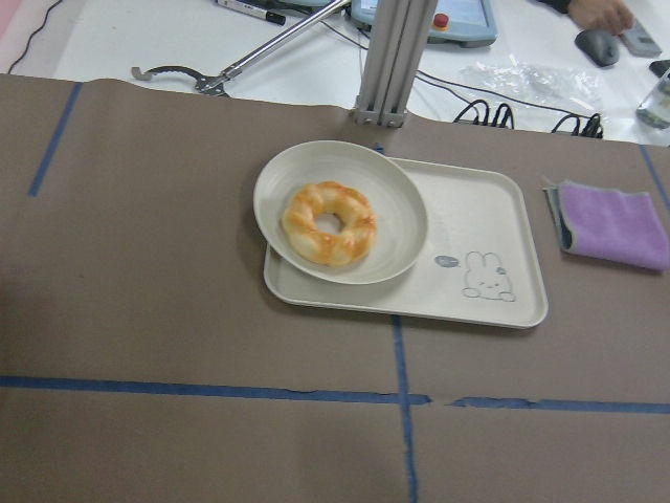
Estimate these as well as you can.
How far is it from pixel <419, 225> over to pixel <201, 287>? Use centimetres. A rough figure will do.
roughly 24 cm

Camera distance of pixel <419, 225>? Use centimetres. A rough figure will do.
roughly 54 cm

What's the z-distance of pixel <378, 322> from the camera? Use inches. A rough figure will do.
roughly 19 in

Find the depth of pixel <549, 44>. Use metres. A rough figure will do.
roughly 0.94 m

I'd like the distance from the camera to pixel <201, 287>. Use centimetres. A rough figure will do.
roughly 50 cm

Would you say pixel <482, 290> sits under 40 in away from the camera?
yes

